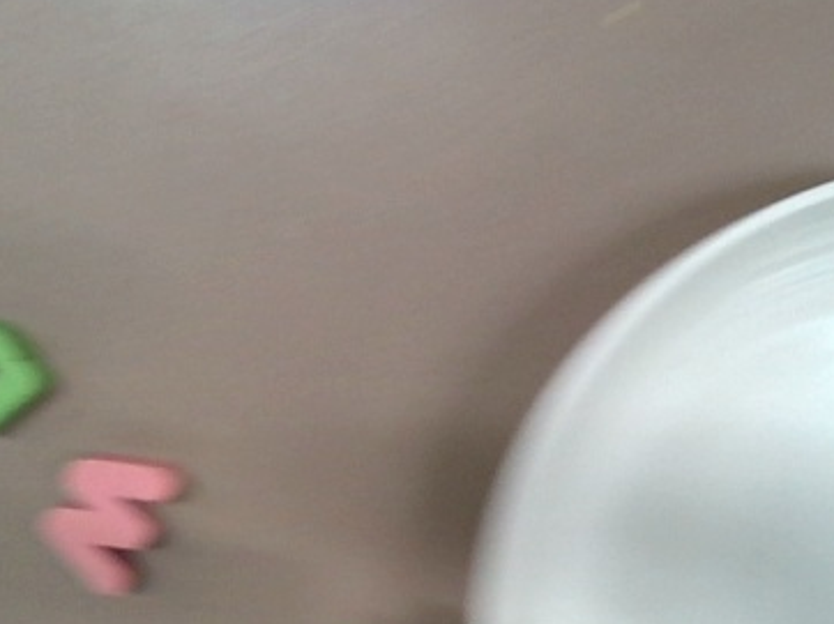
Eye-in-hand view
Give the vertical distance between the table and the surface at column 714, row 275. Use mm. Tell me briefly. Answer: It's 21 mm up.
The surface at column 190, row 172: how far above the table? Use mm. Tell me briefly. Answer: It's 0 mm up.
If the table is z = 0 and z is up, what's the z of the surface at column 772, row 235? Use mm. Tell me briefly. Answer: It's 20 mm up.
